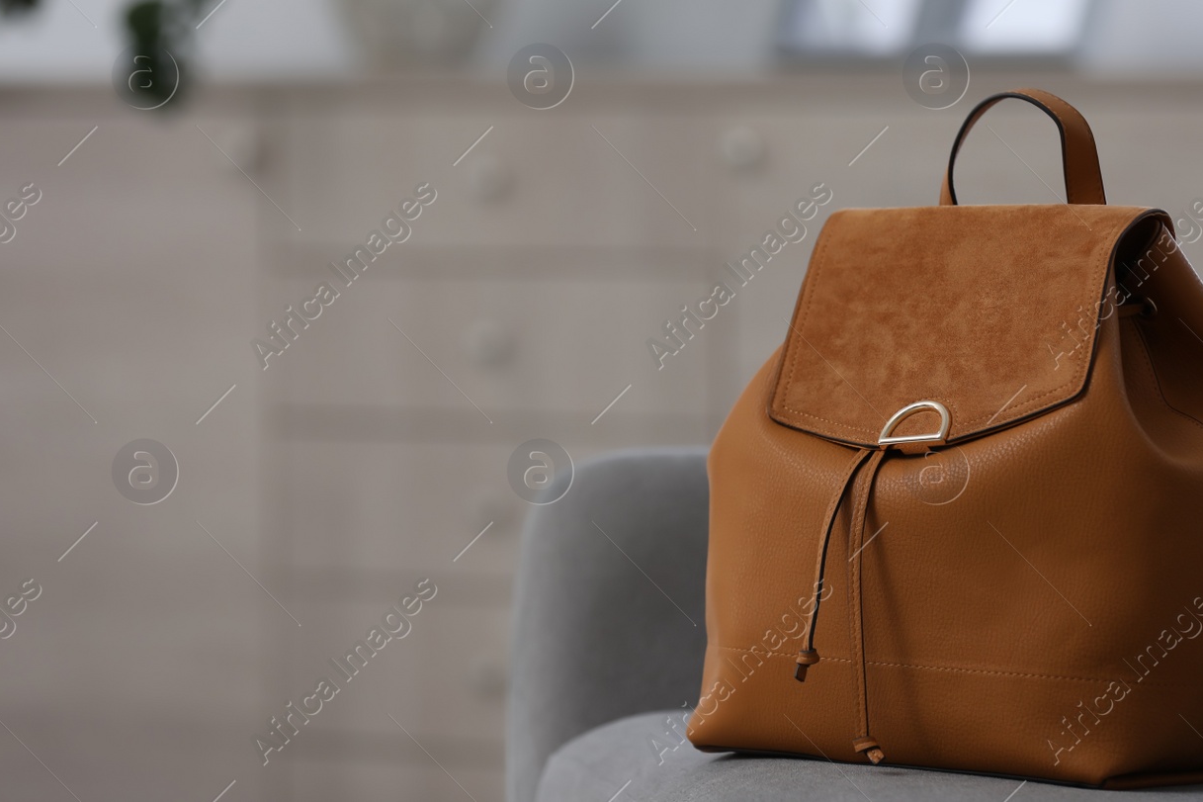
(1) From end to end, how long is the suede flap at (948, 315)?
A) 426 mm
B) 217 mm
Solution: B
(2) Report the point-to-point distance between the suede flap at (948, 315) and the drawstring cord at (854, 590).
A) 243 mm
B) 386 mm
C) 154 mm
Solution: C
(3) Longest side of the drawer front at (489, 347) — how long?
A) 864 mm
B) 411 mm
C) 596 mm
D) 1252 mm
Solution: B
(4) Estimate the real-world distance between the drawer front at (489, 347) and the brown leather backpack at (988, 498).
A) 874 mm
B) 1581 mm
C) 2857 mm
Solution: A
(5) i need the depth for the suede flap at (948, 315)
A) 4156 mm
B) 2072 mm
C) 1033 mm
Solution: C
